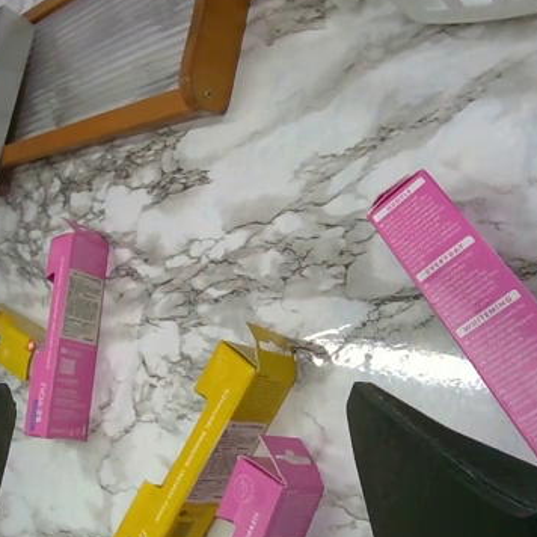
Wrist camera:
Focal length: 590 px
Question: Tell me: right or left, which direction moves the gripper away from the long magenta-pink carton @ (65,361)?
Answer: right

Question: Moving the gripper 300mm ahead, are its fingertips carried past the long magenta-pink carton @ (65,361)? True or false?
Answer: true

